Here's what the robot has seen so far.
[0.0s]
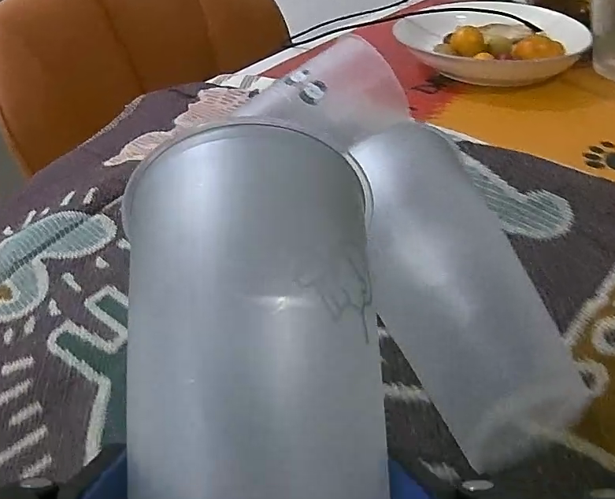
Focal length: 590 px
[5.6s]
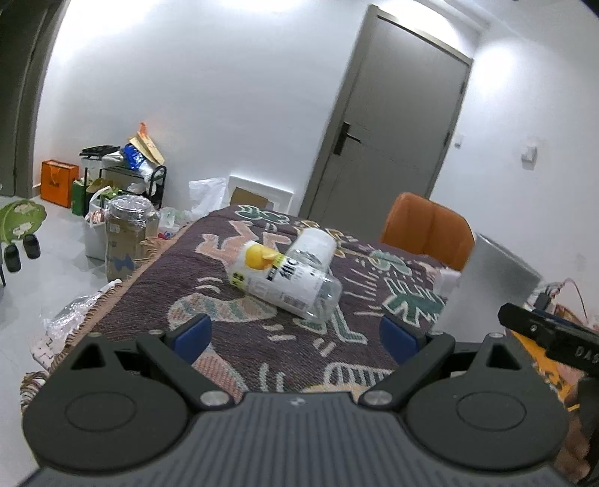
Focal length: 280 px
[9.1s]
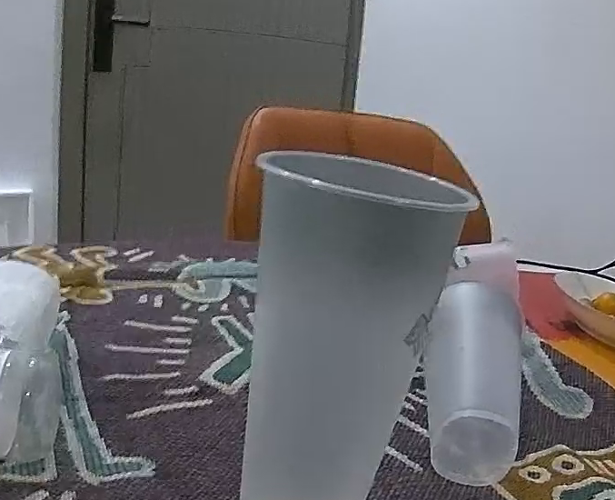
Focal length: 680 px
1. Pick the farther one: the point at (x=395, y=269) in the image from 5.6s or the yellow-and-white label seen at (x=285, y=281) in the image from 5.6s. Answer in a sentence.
It's the point at (x=395, y=269) in the image from 5.6s.
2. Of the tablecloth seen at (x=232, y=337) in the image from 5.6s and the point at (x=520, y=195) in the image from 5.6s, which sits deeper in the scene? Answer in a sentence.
I think the point at (x=520, y=195) in the image from 5.6s.
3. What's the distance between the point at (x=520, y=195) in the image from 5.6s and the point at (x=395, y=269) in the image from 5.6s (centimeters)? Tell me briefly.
Straight line: 99.1 centimeters.
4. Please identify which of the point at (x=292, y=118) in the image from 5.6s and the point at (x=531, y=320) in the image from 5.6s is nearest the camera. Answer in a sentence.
That's the point at (x=531, y=320) in the image from 5.6s.
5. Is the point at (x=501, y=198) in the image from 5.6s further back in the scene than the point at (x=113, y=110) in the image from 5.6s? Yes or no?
no
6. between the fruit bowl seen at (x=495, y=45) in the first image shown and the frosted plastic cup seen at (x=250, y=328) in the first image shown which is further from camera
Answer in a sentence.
The farther one is the fruit bowl.
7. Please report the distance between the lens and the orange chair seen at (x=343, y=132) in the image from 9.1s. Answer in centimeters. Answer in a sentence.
That's 111.5 centimeters.
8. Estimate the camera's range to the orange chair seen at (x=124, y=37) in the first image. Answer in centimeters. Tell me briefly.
Depth: 78.2 centimeters.
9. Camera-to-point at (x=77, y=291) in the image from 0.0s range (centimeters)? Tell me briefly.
35.0 centimeters or so.
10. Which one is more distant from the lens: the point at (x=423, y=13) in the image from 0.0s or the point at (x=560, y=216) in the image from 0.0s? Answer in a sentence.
The point at (x=423, y=13) in the image from 0.0s is deeper.
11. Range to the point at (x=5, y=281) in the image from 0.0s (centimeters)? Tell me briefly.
Estimated at 36.7 centimeters.
